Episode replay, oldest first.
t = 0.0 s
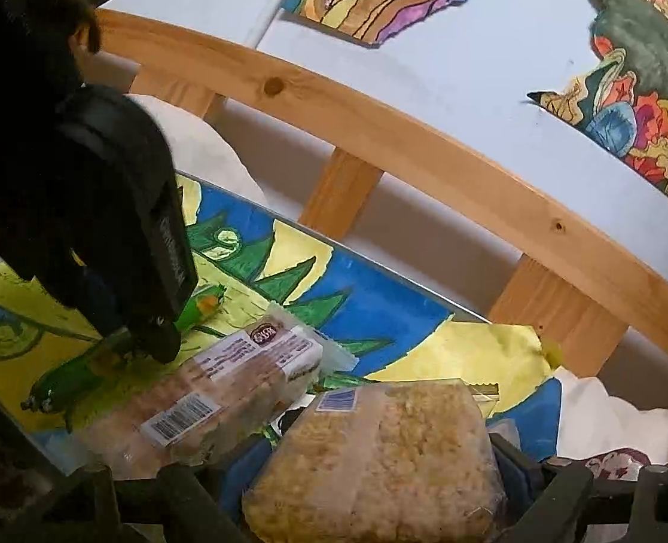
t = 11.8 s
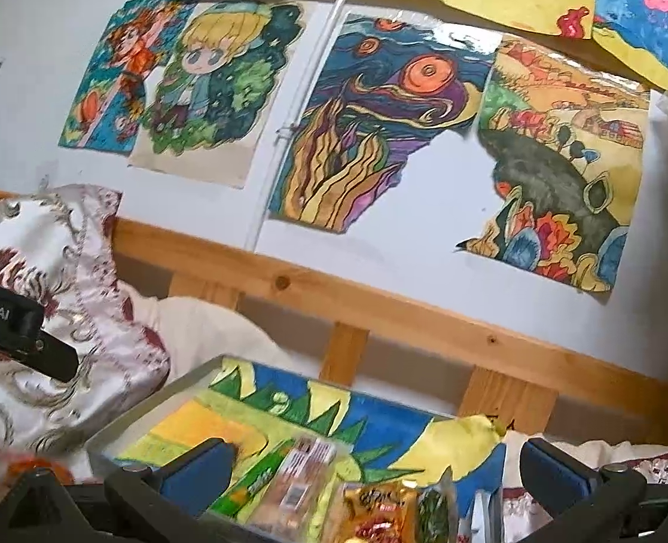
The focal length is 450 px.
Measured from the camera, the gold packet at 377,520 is 30 centimetres away.
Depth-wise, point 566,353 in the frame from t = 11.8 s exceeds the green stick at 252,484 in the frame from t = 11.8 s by 16 centimetres.
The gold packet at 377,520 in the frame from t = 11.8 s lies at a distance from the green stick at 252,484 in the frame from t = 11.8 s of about 11 centimetres.
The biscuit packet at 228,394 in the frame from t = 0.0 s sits 17 centimetres from the camera.
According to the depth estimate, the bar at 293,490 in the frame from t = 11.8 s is 33 centimetres from the camera.
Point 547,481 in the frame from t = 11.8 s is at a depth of 10 centimetres.
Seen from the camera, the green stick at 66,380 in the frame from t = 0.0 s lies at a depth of 17 centimetres.
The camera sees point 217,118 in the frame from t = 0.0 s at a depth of 43 centimetres.
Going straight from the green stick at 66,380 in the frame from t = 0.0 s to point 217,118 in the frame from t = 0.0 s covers 33 centimetres.
